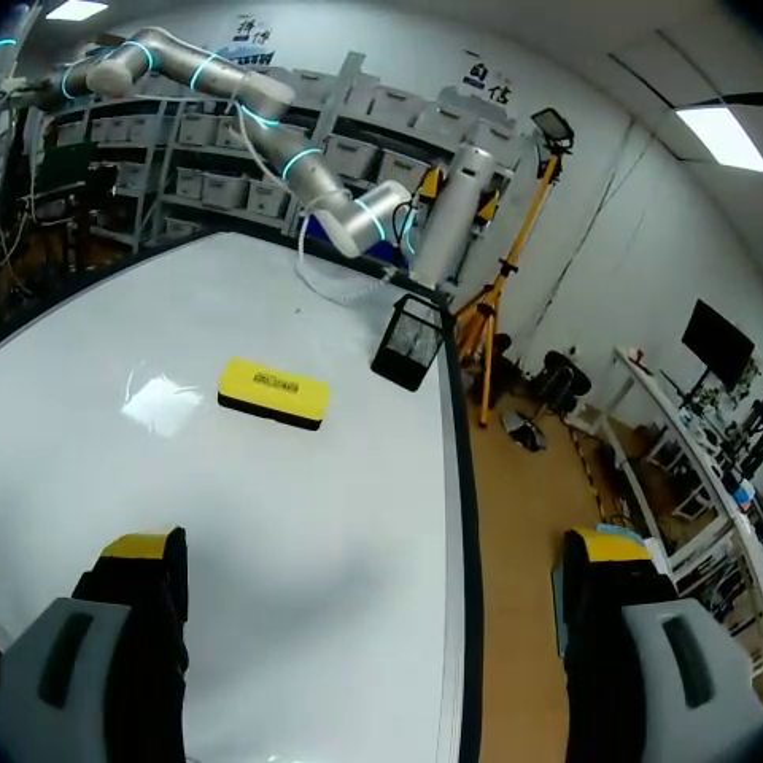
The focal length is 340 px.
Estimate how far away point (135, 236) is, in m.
2.002
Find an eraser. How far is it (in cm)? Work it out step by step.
Position in the image: (274, 393)
Opposite edges: (266, 417), (279, 372)
Span in the image = √((279 - 266)² + (417 - 372)²) = 47 px
Actual span ≈ 4.6 cm
Distance = focal length × actual span / span in the image = 340 × 4.6 / 47 = 33.3 cm
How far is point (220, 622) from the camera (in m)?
0.158
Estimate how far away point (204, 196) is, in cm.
182.0
